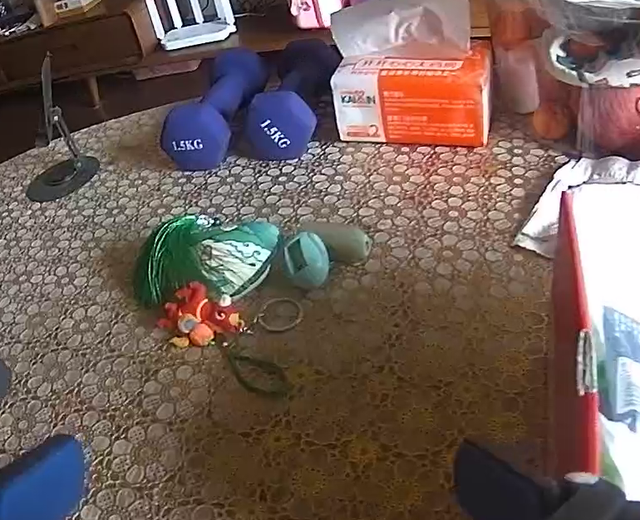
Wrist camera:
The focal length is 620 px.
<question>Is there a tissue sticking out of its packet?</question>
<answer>Yes, there is.</answer>
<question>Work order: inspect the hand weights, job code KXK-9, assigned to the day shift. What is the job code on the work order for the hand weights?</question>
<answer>KXK-9</answer>
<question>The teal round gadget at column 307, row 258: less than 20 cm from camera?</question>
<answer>No.</answer>
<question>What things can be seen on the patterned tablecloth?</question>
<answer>There are two dumbbells, a pack of tissues, a green tasselled item, a small teal gadget, a red figure with a key ring, a dark stand and a red-sided box.</answer>
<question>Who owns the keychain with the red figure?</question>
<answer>The photo can't show that.</answer>
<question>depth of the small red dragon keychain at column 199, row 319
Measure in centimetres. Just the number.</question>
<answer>38.0</answer>
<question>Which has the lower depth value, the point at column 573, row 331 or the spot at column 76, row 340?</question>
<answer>point at column 573, row 331</answer>
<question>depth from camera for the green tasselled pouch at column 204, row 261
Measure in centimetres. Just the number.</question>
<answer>39.5</answer>
